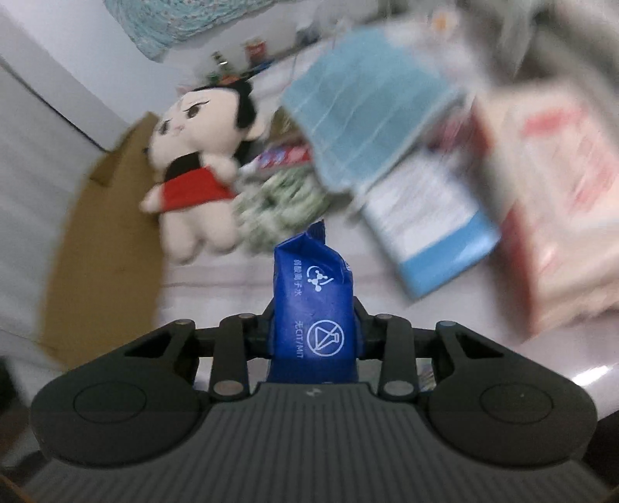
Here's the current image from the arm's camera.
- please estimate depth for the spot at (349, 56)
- 23.5 centimeters.
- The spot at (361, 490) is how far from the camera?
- 3.4 centimeters.
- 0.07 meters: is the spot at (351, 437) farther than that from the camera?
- No.
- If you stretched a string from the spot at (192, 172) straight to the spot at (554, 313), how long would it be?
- 33.3 centimeters.
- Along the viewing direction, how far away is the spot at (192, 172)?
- 27.7 centimeters.
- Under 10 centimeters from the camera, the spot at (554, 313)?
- No.
